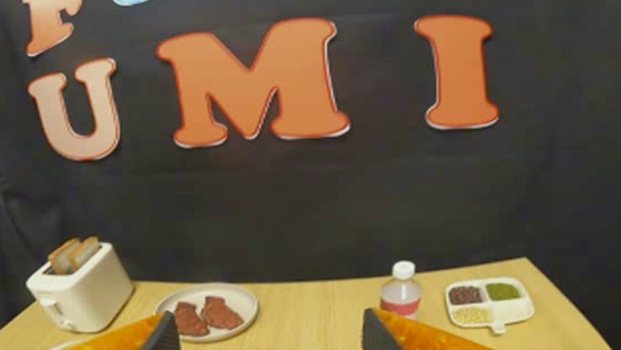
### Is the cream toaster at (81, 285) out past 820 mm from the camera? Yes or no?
No.

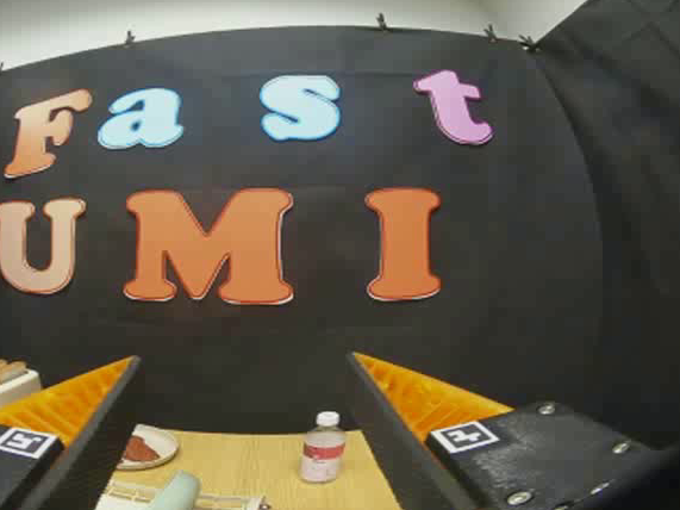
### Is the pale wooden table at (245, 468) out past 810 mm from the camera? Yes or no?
No.

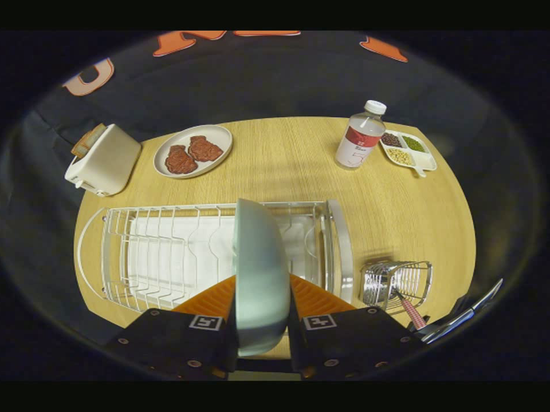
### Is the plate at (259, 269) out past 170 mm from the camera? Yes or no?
No.

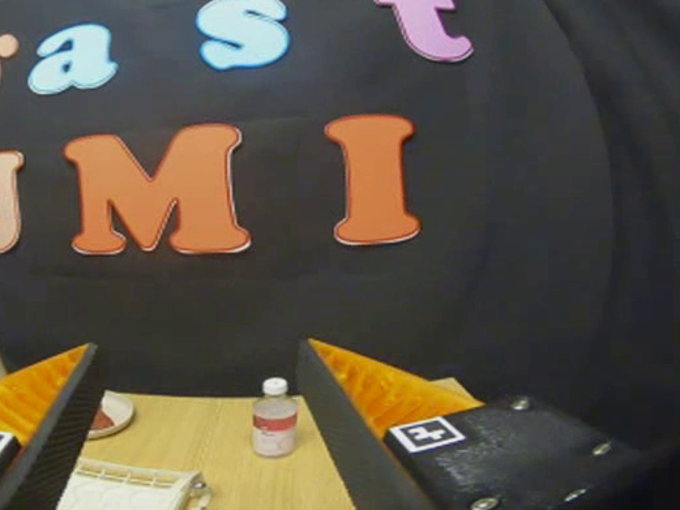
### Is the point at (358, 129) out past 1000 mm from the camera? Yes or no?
No.

